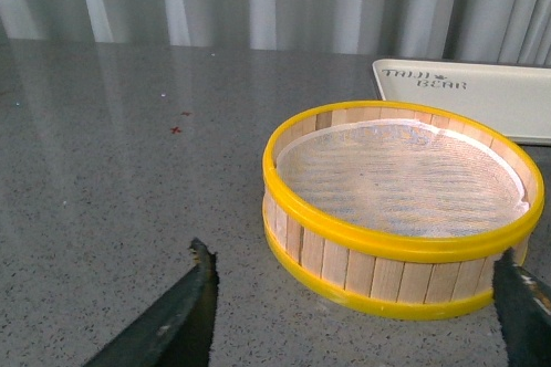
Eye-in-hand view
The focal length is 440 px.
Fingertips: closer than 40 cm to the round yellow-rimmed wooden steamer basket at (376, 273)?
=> Yes.
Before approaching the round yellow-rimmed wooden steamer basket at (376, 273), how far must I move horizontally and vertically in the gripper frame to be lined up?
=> 3.3 cm to the right, 12.1 cm down.
